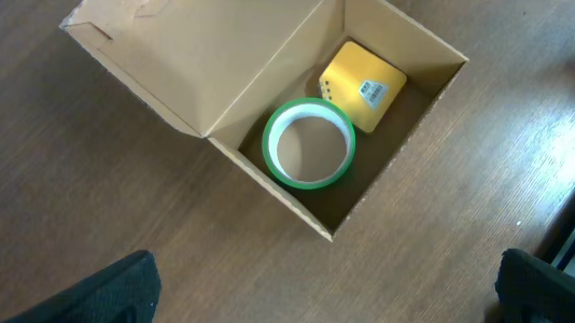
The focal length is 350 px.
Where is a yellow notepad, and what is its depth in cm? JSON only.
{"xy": [361, 82], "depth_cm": 38.0}
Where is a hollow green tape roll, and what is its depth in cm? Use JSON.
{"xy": [306, 107], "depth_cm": 33.9}
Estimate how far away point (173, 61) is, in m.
0.294
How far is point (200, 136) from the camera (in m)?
0.284
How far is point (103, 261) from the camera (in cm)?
36.7
